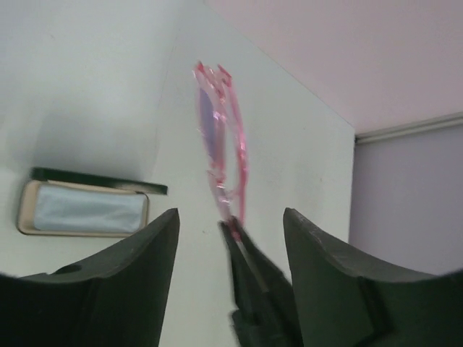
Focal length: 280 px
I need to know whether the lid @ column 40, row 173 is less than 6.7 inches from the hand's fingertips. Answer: Nope
